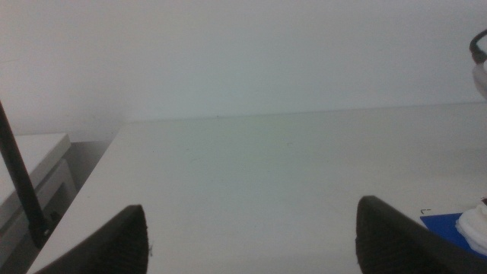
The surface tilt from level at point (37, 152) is 1 deg.
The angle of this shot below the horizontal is 26 deg.
